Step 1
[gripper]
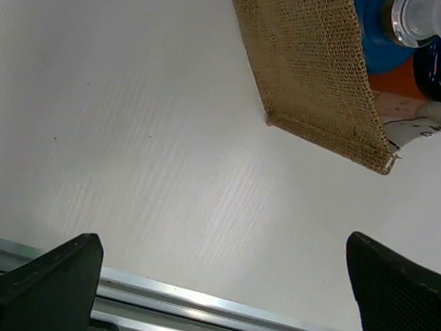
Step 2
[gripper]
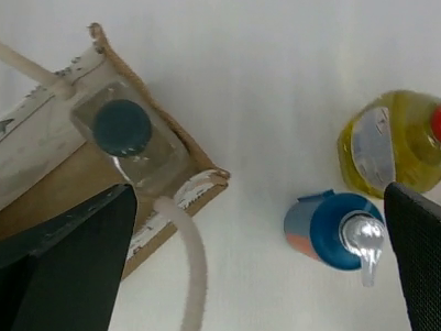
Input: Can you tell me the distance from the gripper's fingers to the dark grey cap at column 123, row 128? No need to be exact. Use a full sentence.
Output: From the end effector fingertips to the dark grey cap at column 123, row 128 it is 141 mm.
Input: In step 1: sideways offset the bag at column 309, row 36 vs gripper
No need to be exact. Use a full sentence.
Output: The sideways correction needed to align the end effector with the bag at column 309, row 36 is 46 mm to the right.
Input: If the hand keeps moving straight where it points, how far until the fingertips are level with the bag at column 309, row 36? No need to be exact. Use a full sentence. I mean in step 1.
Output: The fingertips would draw even with the bag at column 309, row 36 after a forward move of 123 mm.
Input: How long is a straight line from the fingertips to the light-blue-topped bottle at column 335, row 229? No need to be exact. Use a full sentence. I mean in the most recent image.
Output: Measured from the fingertips, the light-blue-topped bottle at column 335, row 229 is 160 mm away.
